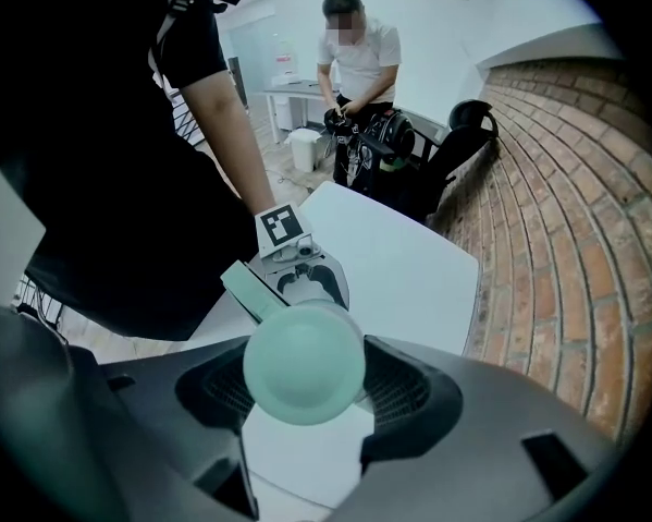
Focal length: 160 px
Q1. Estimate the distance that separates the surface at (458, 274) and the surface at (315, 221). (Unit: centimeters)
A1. I get 45.3 cm.

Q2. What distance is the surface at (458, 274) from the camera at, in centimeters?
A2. About 41.8 cm from the camera.

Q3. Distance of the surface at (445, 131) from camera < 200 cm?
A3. Yes

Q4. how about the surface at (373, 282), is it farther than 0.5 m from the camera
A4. No

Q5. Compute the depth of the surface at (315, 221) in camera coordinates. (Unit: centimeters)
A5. The depth is 46.5 cm.

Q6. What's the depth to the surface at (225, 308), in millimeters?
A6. Approximately 346 mm.

